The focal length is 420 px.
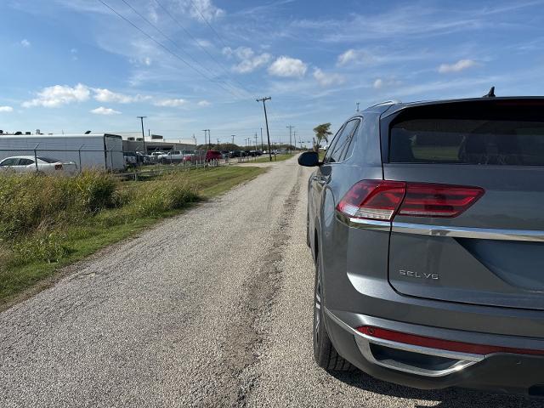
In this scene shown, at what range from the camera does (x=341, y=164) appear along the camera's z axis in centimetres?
316

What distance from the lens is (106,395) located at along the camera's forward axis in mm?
2846

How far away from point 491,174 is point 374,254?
70 centimetres

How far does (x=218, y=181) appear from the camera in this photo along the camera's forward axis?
21.7 metres

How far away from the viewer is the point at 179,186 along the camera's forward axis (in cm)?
1278

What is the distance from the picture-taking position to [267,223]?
9102 mm

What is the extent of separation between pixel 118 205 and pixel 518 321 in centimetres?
1116

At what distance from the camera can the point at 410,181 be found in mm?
2145

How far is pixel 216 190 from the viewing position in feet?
54.8

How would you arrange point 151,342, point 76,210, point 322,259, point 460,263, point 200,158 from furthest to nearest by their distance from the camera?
point 200,158
point 76,210
point 151,342
point 322,259
point 460,263

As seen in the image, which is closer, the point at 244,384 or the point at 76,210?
the point at 244,384

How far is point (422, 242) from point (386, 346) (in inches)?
22.4

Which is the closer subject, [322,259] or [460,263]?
[460,263]

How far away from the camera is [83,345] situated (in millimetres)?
3564

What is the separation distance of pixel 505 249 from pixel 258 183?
18.1m

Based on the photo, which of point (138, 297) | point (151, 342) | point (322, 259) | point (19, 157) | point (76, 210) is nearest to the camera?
point (322, 259)

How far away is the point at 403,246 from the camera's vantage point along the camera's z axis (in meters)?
2.12

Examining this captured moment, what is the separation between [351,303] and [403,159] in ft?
2.79

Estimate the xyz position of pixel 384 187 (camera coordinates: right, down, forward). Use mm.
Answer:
(598, -88, 2207)

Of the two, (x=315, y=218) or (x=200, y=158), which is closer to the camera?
(x=315, y=218)

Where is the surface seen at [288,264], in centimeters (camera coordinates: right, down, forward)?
(23, 86, 586)

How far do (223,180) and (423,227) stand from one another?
2039cm

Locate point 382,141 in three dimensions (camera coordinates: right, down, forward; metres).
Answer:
(0.66, -0.37, 2.46)
